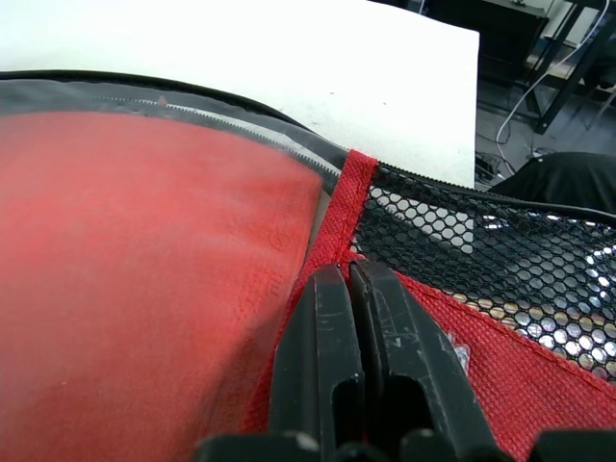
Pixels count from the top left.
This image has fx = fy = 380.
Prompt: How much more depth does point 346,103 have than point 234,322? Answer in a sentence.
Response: From the camera, point 346,103 is more distant than point 234,322 by 16.8 centimeters.

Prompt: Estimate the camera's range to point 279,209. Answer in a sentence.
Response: The depth of point 279,209 is 12.4 centimeters.

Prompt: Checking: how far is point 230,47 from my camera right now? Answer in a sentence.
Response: The z-distance from the camera to point 230,47 is 28.8 centimeters.

